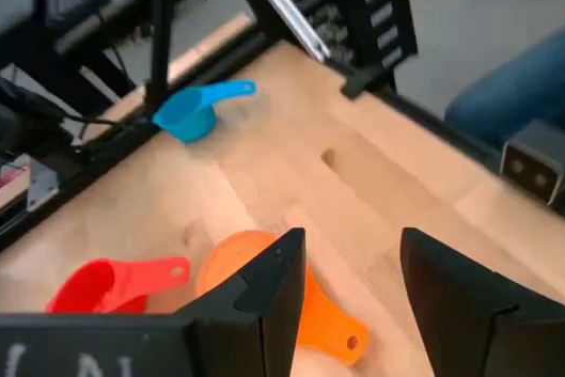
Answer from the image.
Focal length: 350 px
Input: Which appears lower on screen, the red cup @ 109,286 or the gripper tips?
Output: The red cup @ 109,286.
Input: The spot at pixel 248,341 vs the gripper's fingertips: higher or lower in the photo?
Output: Lower.
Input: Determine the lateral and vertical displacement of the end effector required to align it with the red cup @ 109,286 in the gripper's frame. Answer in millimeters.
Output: Left 218 mm, then down 147 mm.
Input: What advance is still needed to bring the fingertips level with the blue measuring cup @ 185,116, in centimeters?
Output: 36.3 cm.
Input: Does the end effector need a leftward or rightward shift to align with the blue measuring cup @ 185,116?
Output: Left.
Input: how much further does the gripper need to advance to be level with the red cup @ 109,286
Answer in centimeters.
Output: 18.1 cm.
